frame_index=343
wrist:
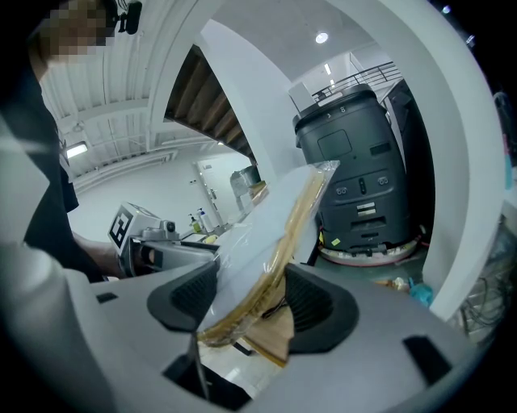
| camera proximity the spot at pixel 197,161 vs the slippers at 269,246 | The slippers at 269,246 |
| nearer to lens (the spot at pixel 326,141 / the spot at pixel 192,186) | The spot at pixel 326,141 |
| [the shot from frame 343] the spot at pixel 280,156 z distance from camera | 0.77 m |
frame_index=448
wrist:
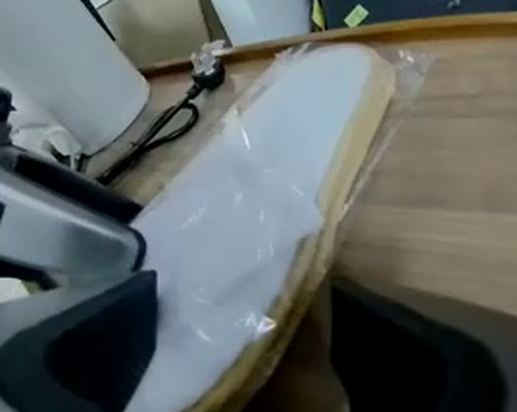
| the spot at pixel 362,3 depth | 0.53 m |
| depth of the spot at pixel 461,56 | 0.16 m |
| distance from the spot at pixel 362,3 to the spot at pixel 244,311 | 0.69 m |
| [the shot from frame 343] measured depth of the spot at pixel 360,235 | 0.59 m |
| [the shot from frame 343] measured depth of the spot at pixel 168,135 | 2.10 m |
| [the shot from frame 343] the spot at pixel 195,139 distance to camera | 2.57 m |
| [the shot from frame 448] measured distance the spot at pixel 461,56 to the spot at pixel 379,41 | 0.07 m |
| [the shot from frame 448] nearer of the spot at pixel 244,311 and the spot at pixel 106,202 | The spot at pixel 244,311 |
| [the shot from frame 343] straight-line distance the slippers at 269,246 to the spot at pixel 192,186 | 3.45 m |
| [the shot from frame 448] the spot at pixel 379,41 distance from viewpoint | 0.20 m |
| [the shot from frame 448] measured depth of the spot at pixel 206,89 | 0.27 m |
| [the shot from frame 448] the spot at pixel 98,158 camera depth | 0.30 m |
